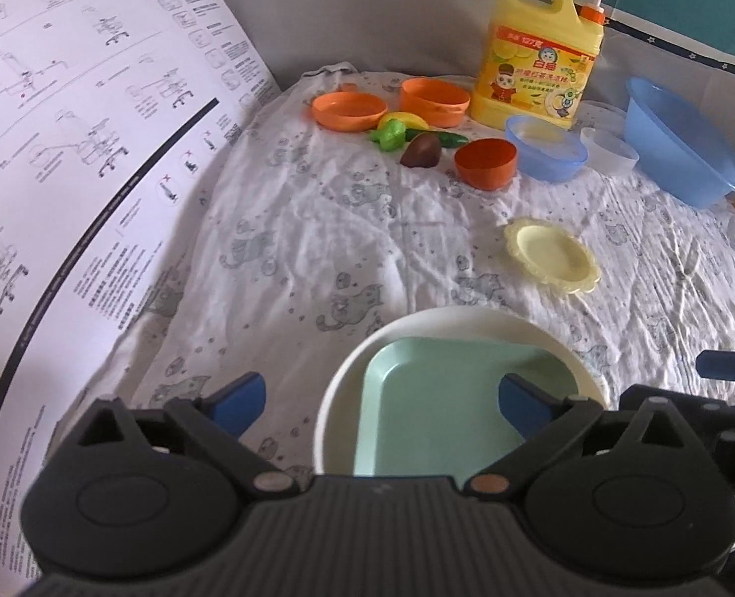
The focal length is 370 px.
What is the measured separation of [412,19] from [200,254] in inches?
19.20

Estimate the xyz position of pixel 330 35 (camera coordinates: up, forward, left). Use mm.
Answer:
(437, 497, 66)

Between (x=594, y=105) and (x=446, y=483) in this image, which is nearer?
(x=446, y=483)

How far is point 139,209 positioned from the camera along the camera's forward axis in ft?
0.93

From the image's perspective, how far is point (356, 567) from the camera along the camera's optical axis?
0.139 feet

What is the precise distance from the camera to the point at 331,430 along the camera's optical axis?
7.69 inches

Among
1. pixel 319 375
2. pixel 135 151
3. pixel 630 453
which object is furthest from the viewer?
pixel 135 151

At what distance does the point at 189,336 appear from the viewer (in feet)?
0.80

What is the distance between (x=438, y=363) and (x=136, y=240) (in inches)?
10.63

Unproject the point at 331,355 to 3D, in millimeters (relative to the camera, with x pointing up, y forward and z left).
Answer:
(-38, 241, 24)

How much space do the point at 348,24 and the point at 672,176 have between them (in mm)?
565

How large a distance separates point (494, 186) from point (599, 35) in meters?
0.28

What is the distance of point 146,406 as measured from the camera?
8.26 inches

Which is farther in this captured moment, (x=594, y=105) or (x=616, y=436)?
(x=594, y=105)

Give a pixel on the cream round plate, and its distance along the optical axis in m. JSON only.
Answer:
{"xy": [476, 323], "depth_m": 0.241}

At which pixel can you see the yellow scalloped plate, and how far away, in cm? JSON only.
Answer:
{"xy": [553, 256], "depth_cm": 30.3}

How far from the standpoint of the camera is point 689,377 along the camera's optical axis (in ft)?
0.77

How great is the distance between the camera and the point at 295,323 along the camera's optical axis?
256 mm

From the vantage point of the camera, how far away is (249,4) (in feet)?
1.50
